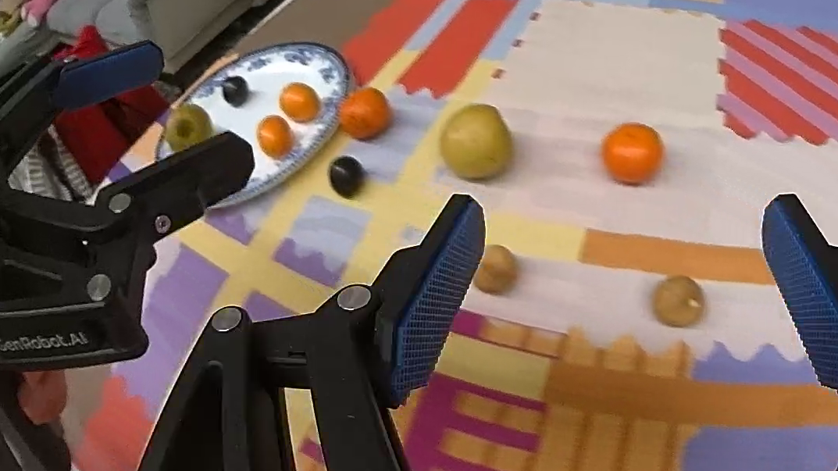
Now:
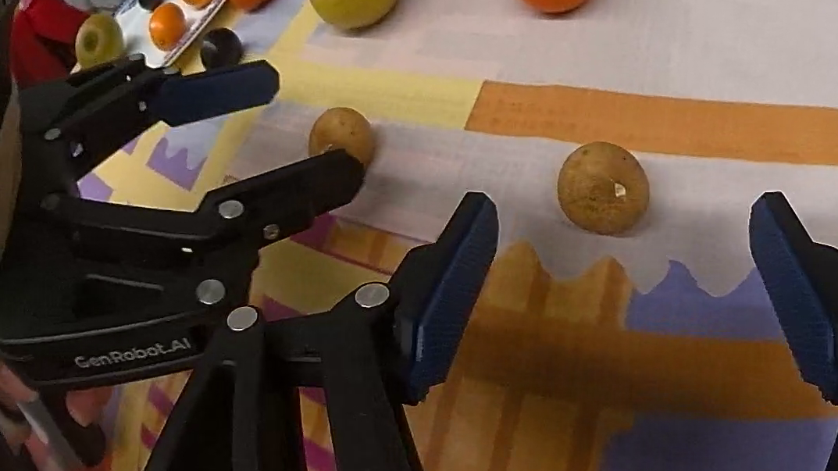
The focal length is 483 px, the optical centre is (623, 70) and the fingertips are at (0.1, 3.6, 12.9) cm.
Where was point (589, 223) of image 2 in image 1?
[669, 320]
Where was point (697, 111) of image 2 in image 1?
[729, 253]
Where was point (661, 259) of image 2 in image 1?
[710, 340]
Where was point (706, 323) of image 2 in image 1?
[737, 376]
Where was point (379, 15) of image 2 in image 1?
[496, 170]
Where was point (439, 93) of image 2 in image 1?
[555, 235]
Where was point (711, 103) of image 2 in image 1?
[738, 248]
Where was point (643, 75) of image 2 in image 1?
[694, 229]
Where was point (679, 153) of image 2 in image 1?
[719, 279]
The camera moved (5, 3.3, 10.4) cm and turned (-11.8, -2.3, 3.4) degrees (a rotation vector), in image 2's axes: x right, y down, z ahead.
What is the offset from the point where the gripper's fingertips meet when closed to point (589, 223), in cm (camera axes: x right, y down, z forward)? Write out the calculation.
Same point in image 1: (669, 320)
Lens distortion: too large to triangulate
Depth by eye ≈ 13.4 cm
Right of the camera ≈ -1.0 cm
Down from the camera ≈ 4.4 cm
From the fingertips = (right, down, depth) - fingertips = (-1.0, 4.4, 13.4) - (0.1, 3.6, 12.9) = (-1.1, 0.8, 0.5) cm
Between the fingers? yes
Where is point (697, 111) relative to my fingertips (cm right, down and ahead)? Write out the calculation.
Same point in image 1: (729, 253)
Lens distortion: too large to triangulate
Depth by eye ≈ 17.6 cm
Right of the camera = (x - centre x) × depth / focal length = (697 - 623) × 17.6 / 483 = 2.7 cm
Down from the camera = (y - centre y) × depth / focal length = (111 - 70) × 17.6 / 483 = 1.5 cm
From the fingertips = (right, down, depth) - fingertips = (2.7, 1.5, 17.6) - (0.1, 3.6, 12.9) = (2.6, -2.1, 4.7) cm
Between the fingers? no
